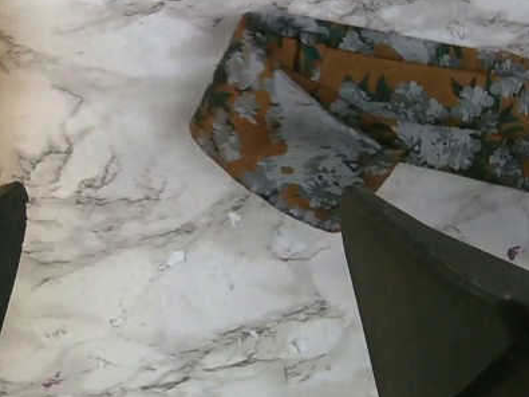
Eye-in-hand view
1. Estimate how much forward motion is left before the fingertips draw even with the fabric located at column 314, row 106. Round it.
3 in.
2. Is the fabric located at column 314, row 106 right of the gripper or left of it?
Right.
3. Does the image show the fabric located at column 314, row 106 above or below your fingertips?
Above.
